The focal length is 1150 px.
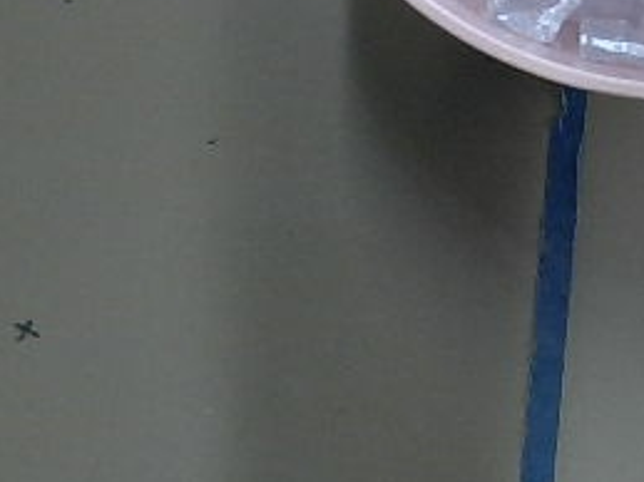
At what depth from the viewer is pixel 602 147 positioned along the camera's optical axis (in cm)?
33.3

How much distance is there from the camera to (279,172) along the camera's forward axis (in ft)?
1.188

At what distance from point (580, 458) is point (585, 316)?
0.043 m

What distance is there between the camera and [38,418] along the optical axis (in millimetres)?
386

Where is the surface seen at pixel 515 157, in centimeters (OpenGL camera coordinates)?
(5.8, 2.5, -34.1)

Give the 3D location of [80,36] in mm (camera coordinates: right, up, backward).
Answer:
(-75, 65, -380)

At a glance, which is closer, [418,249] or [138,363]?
[418,249]

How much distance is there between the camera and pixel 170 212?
1.221ft

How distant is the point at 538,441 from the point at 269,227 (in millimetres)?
106

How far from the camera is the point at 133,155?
0.376 metres

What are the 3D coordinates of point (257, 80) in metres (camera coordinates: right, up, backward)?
(-0.020, 0.050, -0.364)

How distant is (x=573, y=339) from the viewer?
0.337 metres

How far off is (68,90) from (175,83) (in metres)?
0.036

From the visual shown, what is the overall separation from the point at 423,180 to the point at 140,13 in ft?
0.345

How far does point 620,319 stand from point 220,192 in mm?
130

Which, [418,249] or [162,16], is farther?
[162,16]

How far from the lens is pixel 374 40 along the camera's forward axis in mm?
353

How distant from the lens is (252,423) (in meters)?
0.365

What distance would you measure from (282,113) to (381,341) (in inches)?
3.04

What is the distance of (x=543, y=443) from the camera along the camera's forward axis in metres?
0.340
